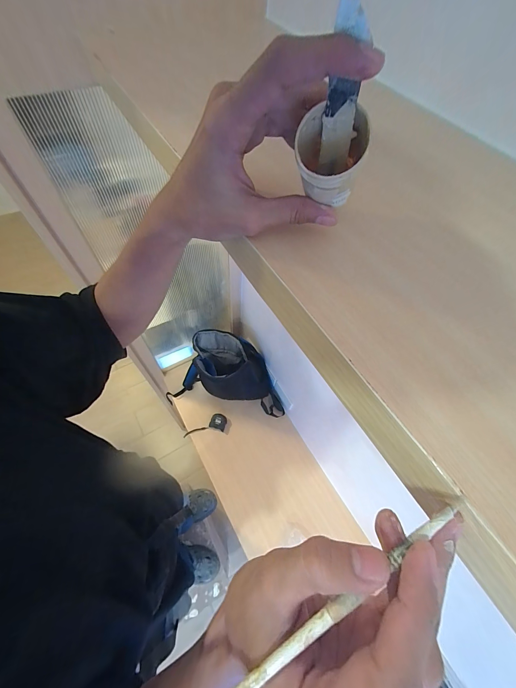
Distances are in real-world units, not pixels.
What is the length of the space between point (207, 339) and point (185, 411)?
0.329 metres

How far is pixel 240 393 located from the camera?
3.845ft

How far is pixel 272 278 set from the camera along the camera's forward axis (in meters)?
0.196

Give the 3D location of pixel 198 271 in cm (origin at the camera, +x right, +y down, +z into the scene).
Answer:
(-23.6, -28.5, 107.6)

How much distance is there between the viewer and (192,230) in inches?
8.12

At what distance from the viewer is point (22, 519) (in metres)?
0.301

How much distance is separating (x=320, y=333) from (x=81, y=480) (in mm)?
353

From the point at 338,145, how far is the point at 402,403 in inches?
5.99

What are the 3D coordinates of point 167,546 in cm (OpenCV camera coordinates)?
(-13.3, 29.8, 40.1)

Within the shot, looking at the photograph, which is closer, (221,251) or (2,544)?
(2,544)

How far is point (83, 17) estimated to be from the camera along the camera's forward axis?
31.6 centimetres

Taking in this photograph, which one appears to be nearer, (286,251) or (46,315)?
(286,251)

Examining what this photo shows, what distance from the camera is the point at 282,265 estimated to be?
0.193 metres

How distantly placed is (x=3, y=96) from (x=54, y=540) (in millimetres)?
588

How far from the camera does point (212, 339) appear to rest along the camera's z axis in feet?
3.635

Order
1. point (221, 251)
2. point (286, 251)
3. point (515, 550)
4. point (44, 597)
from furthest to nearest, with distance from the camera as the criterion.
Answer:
point (221, 251)
point (44, 597)
point (286, 251)
point (515, 550)

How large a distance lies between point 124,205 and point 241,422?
34.43 inches

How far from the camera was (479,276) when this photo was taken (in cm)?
20.1

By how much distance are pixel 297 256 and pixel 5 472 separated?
388 millimetres

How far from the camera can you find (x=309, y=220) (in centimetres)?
19.4

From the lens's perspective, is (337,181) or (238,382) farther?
(238,382)

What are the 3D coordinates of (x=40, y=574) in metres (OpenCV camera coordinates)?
(-0.228, 0.242, 0.286)

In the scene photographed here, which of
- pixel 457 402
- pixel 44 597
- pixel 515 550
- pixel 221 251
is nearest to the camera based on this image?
pixel 515 550
